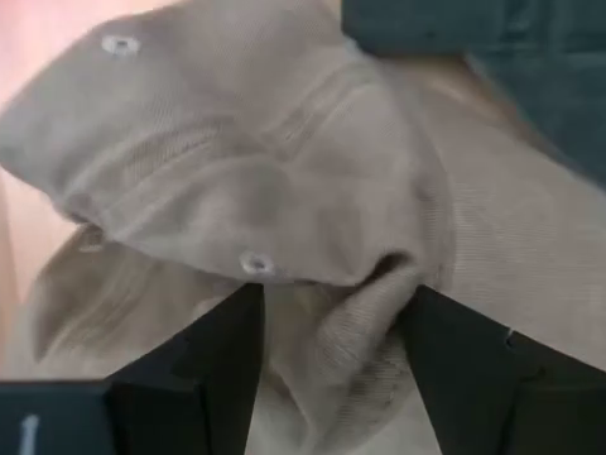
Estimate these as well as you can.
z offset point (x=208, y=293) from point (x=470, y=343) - 0.056 meters
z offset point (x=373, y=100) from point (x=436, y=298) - 0.040 meters
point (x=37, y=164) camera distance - 0.105 meters
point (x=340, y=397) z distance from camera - 0.116 meters
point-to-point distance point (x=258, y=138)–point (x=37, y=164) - 0.060 meters
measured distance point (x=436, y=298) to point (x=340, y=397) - 0.045 meters
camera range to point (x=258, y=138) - 0.123 meters
